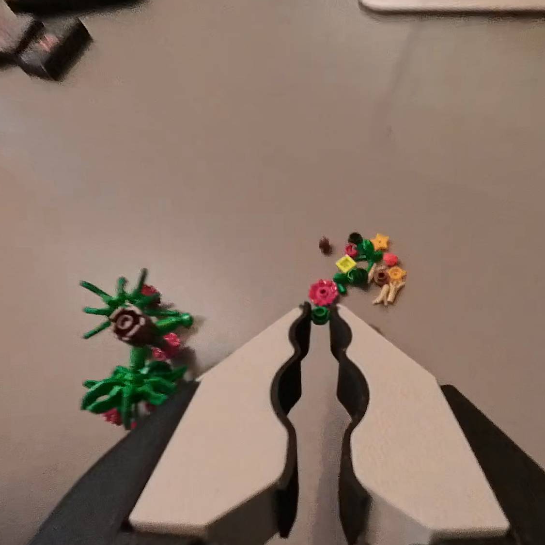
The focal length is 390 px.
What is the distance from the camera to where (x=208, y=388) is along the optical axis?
0.09m

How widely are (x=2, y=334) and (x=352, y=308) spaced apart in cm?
21.1

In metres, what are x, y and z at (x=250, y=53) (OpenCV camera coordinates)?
(-0.013, -0.157, 0.331)

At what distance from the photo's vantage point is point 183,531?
0.06 m

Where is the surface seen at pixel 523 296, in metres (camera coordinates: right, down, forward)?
(0.118, 0.012, 0.170)

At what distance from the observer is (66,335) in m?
0.24

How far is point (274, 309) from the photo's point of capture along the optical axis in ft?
0.68

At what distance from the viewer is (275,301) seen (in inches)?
8.26

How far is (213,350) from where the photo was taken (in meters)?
0.20

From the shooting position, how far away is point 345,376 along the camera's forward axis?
101mm

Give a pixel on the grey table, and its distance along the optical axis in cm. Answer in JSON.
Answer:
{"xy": [510, 179], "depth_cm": 20.6}

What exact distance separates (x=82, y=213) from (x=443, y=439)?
0.28 metres

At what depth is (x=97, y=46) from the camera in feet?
1.30
